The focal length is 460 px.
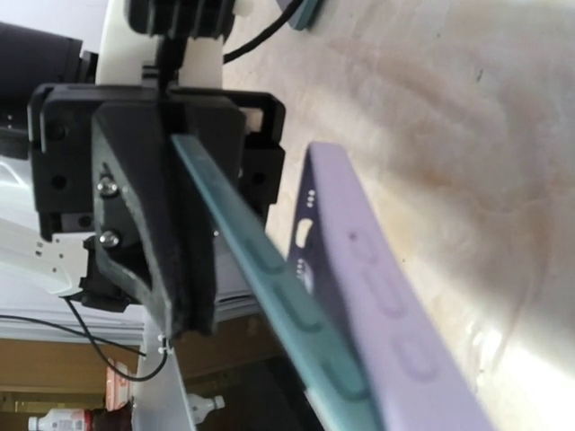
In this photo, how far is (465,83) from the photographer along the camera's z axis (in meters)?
0.179

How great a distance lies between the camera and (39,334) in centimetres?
78.0

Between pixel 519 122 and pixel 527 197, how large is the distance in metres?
0.028

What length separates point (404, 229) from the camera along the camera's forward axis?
207 mm

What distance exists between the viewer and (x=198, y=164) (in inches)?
4.37

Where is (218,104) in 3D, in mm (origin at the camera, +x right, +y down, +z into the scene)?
(-23, -39, 159)

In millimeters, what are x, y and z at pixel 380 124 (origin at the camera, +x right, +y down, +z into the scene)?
(51, -48, 233)

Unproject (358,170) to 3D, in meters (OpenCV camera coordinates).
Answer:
(0.041, -0.025, 0.248)

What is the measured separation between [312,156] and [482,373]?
0.102 meters

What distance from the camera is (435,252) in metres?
0.187

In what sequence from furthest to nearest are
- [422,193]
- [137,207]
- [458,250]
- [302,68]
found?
[302,68] > [422,193] > [458,250] > [137,207]

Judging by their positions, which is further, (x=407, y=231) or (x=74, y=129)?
(x=407, y=231)

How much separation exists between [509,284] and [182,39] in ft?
0.469

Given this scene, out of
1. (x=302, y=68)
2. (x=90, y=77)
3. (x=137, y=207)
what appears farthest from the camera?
(x=302, y=68)

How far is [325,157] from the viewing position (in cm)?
12.8

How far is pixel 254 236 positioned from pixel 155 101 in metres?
0.094

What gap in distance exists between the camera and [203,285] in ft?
0.362

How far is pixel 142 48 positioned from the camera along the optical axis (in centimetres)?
16.6

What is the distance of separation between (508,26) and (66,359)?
1.770 metres

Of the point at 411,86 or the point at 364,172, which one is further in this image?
the point at 364,172

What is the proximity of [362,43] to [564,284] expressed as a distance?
0.181m

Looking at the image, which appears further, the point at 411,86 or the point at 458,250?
the point at 411,86

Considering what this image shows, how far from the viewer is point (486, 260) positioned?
161mm
